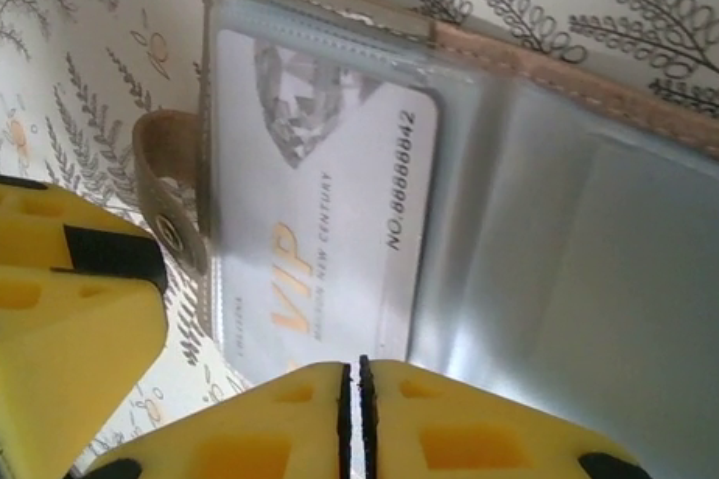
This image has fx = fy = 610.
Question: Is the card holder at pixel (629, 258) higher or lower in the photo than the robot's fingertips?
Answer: higher

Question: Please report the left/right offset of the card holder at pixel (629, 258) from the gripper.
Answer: 0.037 m right

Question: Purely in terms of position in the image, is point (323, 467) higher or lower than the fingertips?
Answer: lower

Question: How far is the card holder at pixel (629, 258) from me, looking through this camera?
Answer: roughly 0.082 m

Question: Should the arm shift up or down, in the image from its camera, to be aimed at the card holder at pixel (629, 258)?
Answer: up

